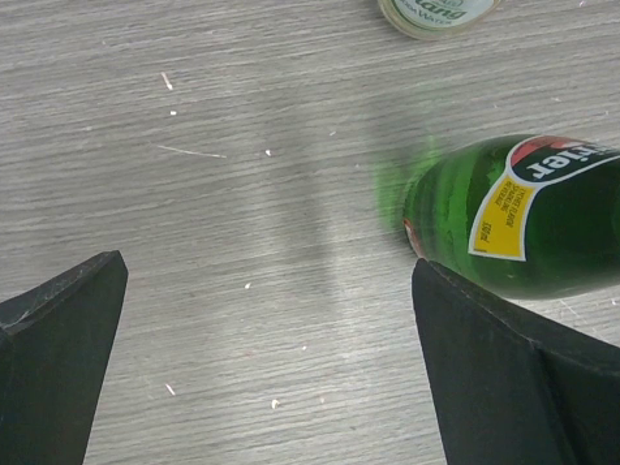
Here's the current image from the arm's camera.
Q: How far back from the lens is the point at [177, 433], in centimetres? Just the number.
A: 27.5
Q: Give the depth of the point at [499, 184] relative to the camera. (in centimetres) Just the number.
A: 17.7
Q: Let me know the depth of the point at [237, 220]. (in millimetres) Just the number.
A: 275
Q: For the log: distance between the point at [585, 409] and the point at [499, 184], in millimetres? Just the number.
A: 116
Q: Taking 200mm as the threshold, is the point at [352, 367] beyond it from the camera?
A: yes
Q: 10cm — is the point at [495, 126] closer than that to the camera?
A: no
